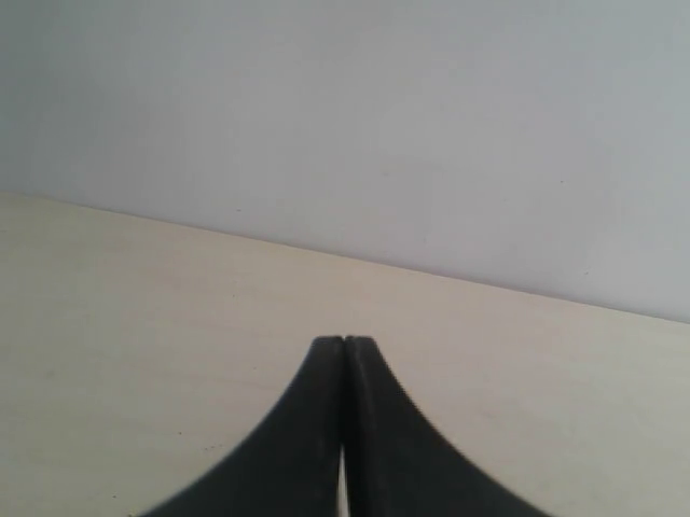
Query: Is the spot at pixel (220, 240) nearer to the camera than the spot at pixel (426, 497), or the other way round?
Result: spot at pixel (426, 497)
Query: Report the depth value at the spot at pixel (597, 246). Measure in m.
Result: 0.75
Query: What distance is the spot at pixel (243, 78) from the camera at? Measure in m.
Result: 0.61
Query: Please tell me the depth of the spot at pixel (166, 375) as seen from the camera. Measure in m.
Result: 0.43
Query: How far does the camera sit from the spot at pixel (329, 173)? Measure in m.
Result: 0.67
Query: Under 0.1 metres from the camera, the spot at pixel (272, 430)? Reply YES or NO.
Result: YES.
